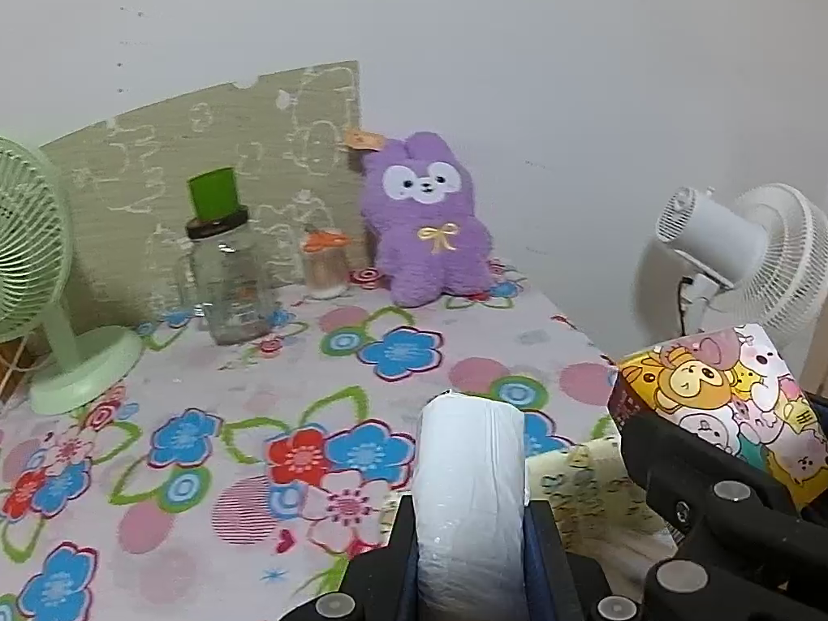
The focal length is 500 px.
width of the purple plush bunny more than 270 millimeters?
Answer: nope
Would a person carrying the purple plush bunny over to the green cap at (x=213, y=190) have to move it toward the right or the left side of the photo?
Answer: left
